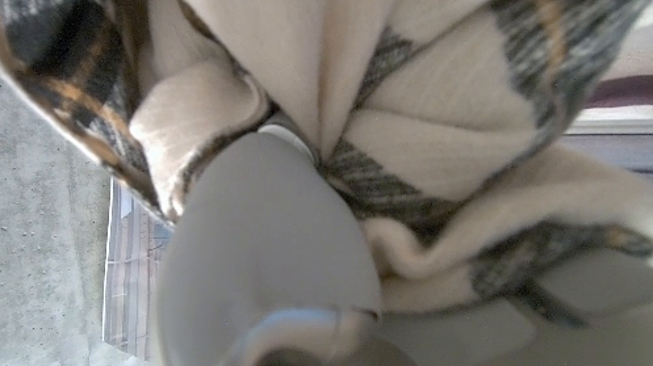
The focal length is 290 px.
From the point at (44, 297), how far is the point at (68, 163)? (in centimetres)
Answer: 34.7
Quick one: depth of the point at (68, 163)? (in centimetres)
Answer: 75.4
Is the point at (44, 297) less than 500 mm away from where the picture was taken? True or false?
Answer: false
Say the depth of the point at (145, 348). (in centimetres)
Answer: 87.5
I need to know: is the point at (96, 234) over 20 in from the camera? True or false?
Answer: true
